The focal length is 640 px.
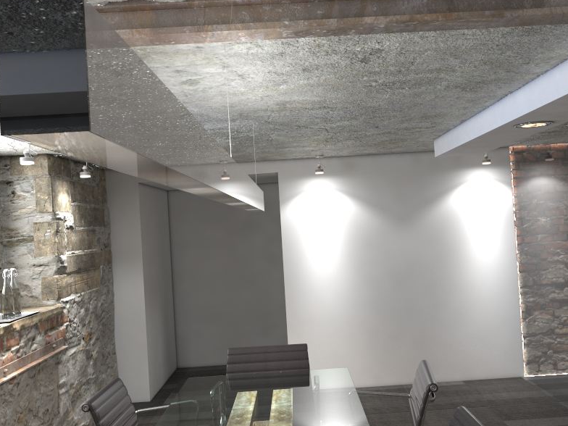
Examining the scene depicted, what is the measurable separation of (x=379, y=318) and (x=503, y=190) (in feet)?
5.47

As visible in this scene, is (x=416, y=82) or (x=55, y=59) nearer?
(x=55, y=59)

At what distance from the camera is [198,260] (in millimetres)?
7335

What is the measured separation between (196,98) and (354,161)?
3173mm

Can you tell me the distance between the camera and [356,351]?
5.93 m

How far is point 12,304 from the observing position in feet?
13.0

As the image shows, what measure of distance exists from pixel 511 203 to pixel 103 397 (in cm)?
430

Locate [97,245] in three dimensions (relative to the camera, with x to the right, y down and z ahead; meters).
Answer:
(-1.60, 0.28, 5.58)

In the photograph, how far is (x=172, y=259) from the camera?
7340mm

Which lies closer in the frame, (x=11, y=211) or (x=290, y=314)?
(x=11, y=211)

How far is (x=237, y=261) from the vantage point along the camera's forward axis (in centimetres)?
733

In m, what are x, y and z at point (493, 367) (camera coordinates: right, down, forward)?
(1.94, 1.44, 5.91)

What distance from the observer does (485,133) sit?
3.77m

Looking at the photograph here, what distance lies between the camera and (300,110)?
3.45 m

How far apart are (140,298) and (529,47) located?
176 inches

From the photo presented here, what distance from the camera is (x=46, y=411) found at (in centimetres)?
425

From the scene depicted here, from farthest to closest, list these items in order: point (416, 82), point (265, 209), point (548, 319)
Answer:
point (265, 209)
point (548, 319)
point (416, 82)

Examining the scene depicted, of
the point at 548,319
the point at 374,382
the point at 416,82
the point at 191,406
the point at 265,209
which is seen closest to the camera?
the point at 416,82

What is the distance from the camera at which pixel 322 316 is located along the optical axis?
5.94 meters

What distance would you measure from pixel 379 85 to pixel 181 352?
5.16m

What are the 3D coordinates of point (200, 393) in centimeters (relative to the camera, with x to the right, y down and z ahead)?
(-43, 92, 331)

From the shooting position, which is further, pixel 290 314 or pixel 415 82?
pixel 290 314

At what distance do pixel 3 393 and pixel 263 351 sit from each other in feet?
4.84
